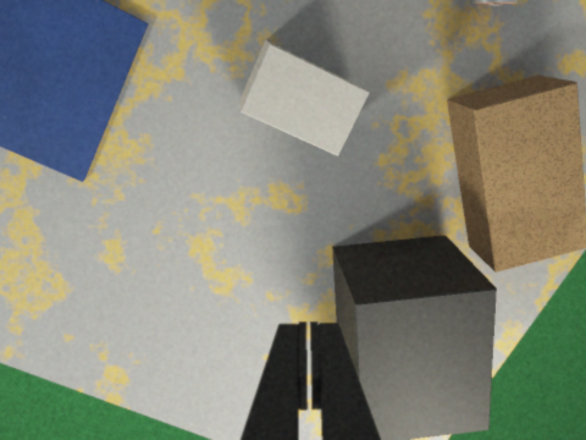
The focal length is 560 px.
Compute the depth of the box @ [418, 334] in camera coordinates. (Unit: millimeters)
322
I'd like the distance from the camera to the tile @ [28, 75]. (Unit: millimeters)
335
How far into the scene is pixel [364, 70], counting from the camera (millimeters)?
355
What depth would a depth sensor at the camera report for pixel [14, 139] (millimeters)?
347
